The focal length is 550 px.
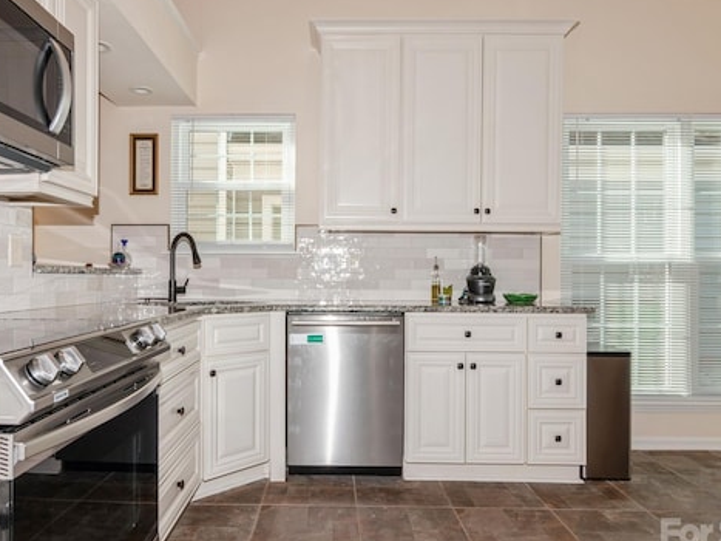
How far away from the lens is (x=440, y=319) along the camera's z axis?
9.55ft

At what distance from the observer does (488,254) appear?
3.57 meters

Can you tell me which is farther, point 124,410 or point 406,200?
point 406,200

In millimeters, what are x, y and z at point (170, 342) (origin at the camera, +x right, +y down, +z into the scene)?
(-744, 281, 2086)

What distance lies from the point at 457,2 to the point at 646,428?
3.01 metres

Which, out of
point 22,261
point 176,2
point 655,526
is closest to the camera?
point 22,261

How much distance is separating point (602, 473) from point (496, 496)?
2.22ft

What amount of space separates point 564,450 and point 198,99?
3012mm

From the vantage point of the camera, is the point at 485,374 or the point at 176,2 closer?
the point at 485,374

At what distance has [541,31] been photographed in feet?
10.5

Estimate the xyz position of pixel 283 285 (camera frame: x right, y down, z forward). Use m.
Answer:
(-0.50, 0.10, 3.49)

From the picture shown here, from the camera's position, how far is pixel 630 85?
3677mm

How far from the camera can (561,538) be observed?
2.30 metres

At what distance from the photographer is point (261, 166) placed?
3.55m

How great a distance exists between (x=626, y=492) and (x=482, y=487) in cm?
71

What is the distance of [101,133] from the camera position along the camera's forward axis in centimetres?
342

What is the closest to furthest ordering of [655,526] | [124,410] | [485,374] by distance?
[124,410], [655,526], [485,374]

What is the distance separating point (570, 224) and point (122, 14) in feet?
9.37

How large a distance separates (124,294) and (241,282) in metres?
0.71

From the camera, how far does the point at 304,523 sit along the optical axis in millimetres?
2352

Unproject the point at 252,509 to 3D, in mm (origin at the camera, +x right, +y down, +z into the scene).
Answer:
(-503, 1106, 2481)

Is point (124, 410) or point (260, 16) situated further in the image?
point (260, 16)

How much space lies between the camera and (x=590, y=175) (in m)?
3.67
